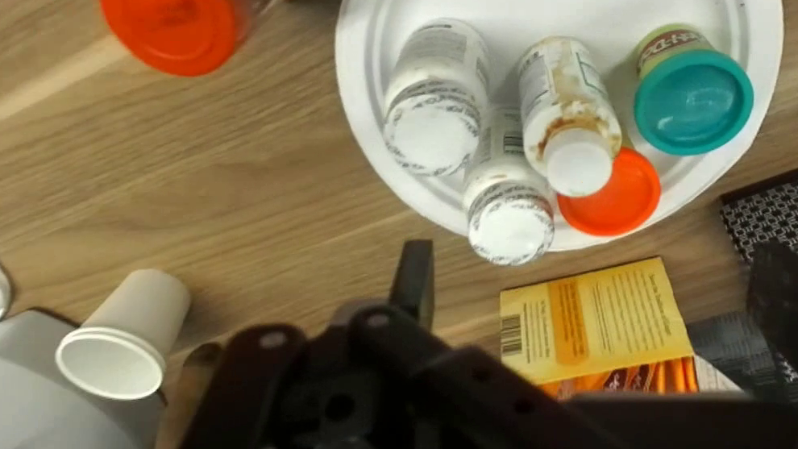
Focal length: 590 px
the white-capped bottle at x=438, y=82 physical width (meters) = 0.042
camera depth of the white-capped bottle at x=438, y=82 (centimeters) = 24.1
